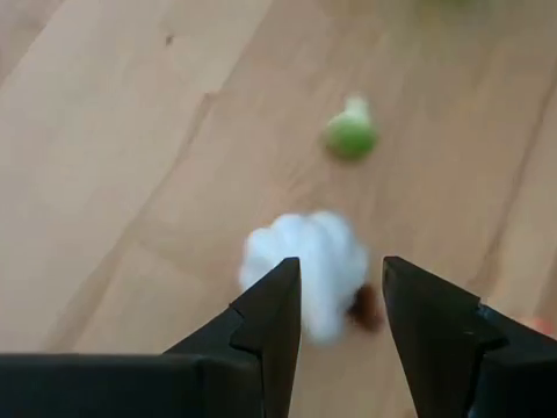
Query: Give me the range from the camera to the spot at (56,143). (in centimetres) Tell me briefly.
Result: The range from the camera to the spot at (56,143) is 19.5 centimetres.
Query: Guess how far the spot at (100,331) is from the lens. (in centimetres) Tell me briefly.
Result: Relative to the camera, the spot at (100,331) sits at a depth of 18.8 centimetres.
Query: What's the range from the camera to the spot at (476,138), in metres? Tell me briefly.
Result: The spot at (476,138) is at a depth of 0.231 metres.
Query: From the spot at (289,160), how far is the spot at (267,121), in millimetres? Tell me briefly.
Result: The spot at (267,121) lies at a distance from the spot at (289,160) of about 25 millimetres.
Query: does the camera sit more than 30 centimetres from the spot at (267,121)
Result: No
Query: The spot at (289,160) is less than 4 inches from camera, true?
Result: No
